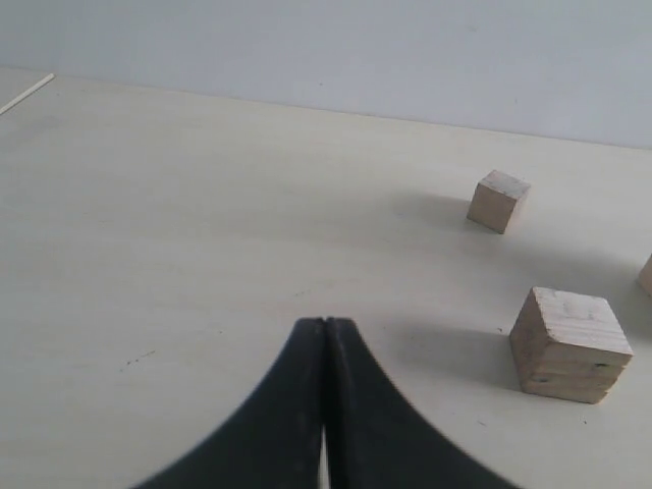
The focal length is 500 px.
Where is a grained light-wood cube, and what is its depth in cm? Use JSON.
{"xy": [572, 351], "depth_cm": 30.4}
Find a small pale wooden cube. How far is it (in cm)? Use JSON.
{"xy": [646, 274], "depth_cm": 43.2}
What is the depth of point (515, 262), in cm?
44.4
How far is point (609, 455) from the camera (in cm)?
29.9
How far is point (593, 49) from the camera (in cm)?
60.4
